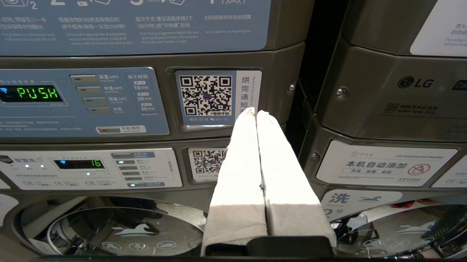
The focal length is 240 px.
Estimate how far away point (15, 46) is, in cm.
23.6
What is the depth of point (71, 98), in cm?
28.0
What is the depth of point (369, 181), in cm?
43.0
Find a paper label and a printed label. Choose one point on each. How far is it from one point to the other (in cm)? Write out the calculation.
Paper label: pixel (453, 179), depth ≈ 41.7 cm
Printed label: pixel (355, 165), depth ≈ 39.8 cm
Difference in the image plane ≈ 18.5 cm
Depth difference = 41.7 - 39.8 = 1.9 cm
Total distance = √(difference in the image plane² + depth difference²) = √(18.5² + 1.9²) = 18.6 cm
